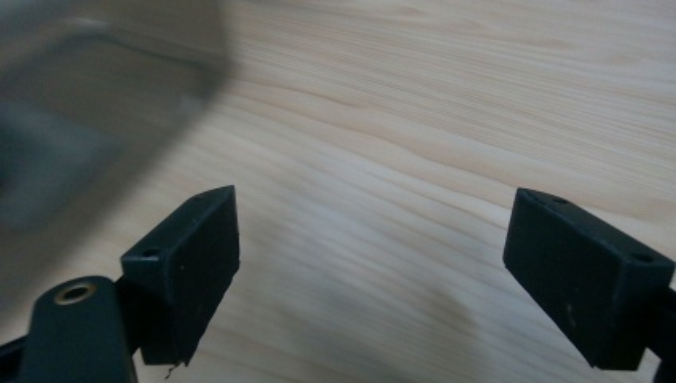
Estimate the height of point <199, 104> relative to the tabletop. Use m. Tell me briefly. It's 0.000m up.
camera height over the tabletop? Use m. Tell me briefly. It's 0.118m up.
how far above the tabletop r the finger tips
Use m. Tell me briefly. The tips are 0.021m up.
